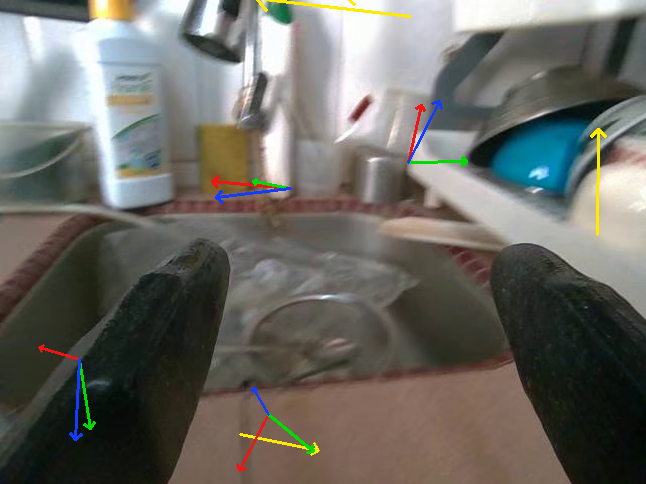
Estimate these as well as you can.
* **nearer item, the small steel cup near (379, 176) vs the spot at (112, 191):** spot at (112, 191)
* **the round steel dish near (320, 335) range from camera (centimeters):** 49.0
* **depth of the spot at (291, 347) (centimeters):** 47.5
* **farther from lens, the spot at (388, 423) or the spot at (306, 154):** spot at (306, 154)
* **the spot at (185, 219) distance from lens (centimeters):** 49.1
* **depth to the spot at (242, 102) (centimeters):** 52.5
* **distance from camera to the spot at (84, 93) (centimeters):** 50.2
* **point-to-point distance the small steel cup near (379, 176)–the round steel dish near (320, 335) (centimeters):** 22.3
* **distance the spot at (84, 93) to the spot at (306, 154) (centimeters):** 28.3
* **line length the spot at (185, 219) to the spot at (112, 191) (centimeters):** 8.4
